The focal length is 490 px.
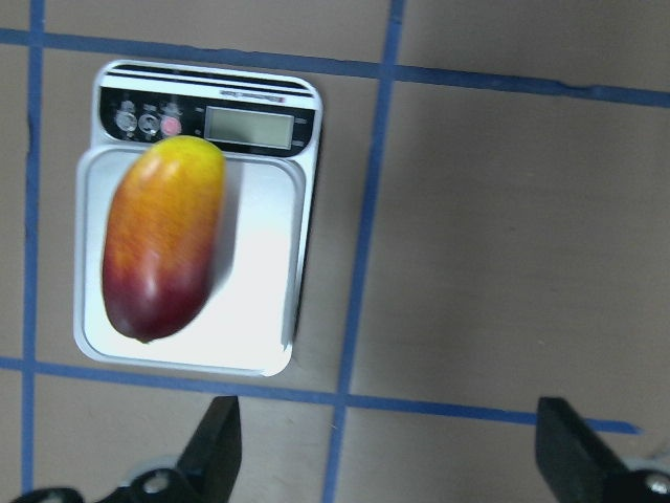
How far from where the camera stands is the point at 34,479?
0.391 meters

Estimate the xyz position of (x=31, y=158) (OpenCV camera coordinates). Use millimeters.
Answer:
(-218, -64, 341)

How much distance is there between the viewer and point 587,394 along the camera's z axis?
0.384 m

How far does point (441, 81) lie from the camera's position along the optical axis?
0.331 meters

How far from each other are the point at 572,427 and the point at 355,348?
0.264 m

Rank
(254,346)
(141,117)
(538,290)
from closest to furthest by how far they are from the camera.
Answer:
1. (141,117)
2. (254,346)
3. (538,290)

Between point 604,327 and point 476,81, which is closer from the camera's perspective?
point 476,81

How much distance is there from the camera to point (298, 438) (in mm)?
394

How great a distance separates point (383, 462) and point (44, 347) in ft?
0.911

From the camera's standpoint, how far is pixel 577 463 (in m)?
0.111

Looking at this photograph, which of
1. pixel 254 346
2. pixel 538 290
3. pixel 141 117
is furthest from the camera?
pixel 538 290

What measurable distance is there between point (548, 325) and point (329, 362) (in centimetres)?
16.9

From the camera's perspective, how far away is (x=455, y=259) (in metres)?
0.362

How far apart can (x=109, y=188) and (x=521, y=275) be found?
0.960ft

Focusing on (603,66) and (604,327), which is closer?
(603,66)

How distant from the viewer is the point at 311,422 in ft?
1.278

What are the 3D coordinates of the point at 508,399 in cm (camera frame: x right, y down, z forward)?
(12.9, 11.7, 38.4)

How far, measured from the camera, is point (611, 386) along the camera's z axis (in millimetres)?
386

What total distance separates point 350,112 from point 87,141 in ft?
0.600

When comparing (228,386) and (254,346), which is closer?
(254,346)

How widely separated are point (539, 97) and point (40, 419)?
1.450ft

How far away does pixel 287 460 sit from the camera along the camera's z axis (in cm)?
39.9

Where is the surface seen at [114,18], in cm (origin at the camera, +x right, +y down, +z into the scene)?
(-15.1, -15.3, 32.2)
